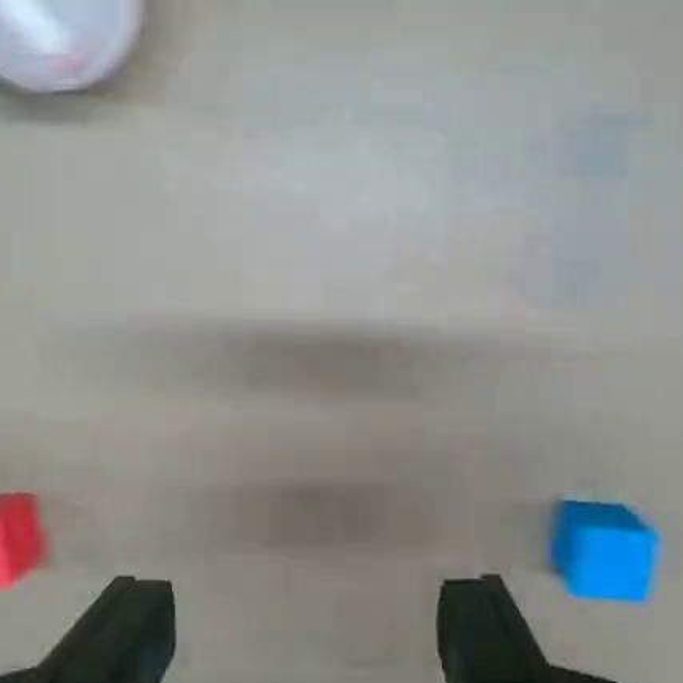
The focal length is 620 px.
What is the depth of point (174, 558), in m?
0.320
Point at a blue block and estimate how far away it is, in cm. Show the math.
Location: (605, 547)
Endpoints: (551, 547), (656, 554)
Size in the image = √((656 − 551)² + (554 − 547)²) = 105 px
Actual size ≈ 4.9 cm
Depth = focal length × actual size / size in the image = 620 × 4.9 / 105 = 28.9 cm
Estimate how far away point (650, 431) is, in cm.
30.6
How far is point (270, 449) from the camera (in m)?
0.308
